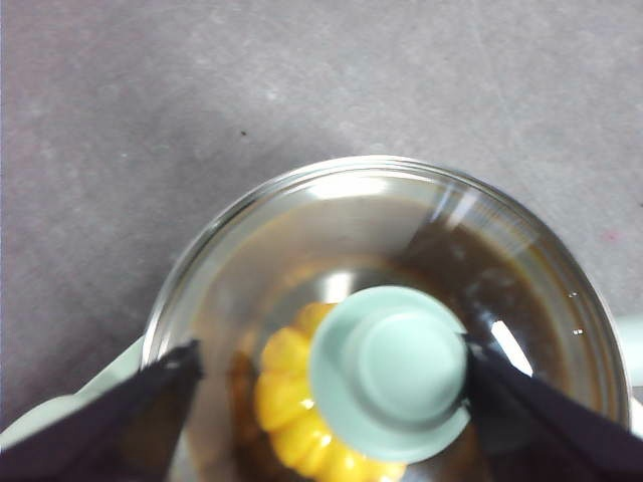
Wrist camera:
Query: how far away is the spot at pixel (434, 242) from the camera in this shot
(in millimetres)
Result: 187 mm
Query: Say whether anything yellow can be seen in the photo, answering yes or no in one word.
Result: Yes
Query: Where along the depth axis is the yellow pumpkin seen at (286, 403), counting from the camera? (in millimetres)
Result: 177 mm
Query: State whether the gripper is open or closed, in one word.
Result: Open
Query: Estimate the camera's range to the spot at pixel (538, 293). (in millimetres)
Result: 171 mm
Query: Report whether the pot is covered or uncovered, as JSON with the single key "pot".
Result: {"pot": "covered"}
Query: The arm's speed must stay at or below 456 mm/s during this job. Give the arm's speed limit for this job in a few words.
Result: 456 mm/s
